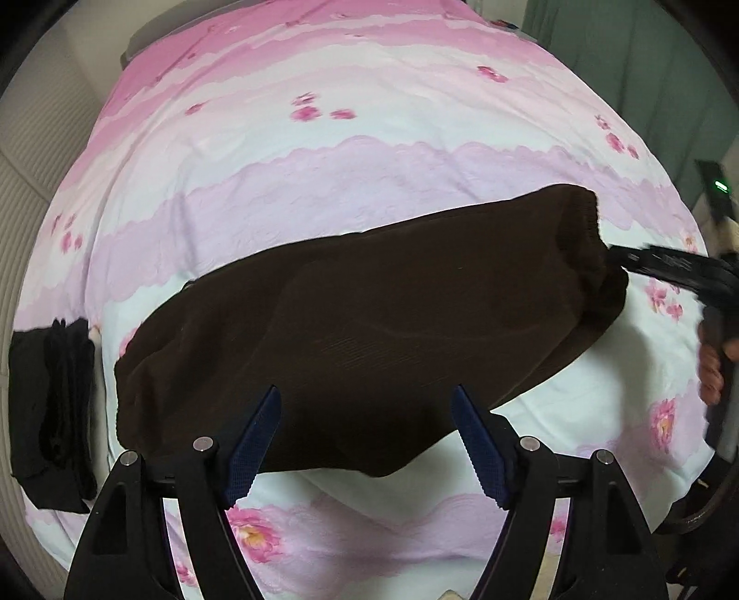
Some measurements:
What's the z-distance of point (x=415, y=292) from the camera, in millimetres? 206
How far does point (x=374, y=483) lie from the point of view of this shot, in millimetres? 212
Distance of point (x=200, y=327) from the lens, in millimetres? 201
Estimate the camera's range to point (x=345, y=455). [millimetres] 197
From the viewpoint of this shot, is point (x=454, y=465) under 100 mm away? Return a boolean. false
